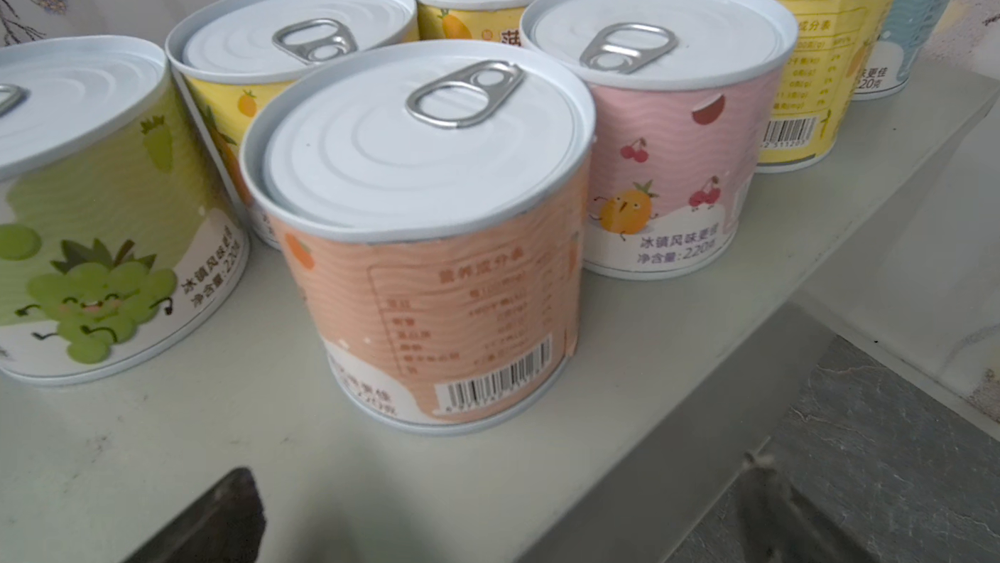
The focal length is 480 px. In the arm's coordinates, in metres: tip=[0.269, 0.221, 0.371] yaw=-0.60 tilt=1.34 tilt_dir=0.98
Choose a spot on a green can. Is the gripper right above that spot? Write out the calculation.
Green can: pixel (40, 225)
Spot straight below the gripper: (494, 526)
Gap right in the image ≈ -0.100 m
Gap up in the image ≈ 0.043 m
Image right, in the arm's axes = (cos(yaw), sin(yaw)) = (cos(-0.60), sin(-0.60)) = (0.825, -0.565)
Image up, in the arm's axes = (-sin(yaw), cos(yaw)) = (0.565, 0.825)
Move = gap right · image right + gap up · image up = -0.100 · (0.825, -0.565) + 0.043 · (0.565, 0.825) = (-0.058, 0.092) m
New position = tip + move = (0.269, 0.221) + (-0.058, 0.092) = (0.211, 0.313) m
Distance to move = √((-0.058)² + 0.092²) = 0.109 m
Lined up (within 0.02 m)? 0.109 ≥ 0.02, so no
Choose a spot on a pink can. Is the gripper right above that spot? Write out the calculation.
Pink can: pixel (661, 158)
Spot straight below the gripper: (494, 526)
Gap right in the image ≈ 0.044 m
Gap up in the image ≈ 0.064 m
Image right, in the arm's axes = (cos(yaw), sin(yaw)) = (cos(-0.60), sin(-0.60)) = (0.825, -0.565)
Image up, in the arm's axes = (-sin(yaw), cos(yaw)) = (0.565, 0.825)
Move = gap right · image right + gap up · image up = 0.044 · (0.825, -0.565) + 0.064 · (0.565, 0.825) = (0.072, 0.028) m
New position = tip + move = (0.269, 0.221) + (0.072, 0.028) = (0.341, 0.249) m
Distance to move = √(0.072² + 0.028²) = 0.077 m
Lined up (within 0.02 m)? 0.077 ≥ 0.02, so no
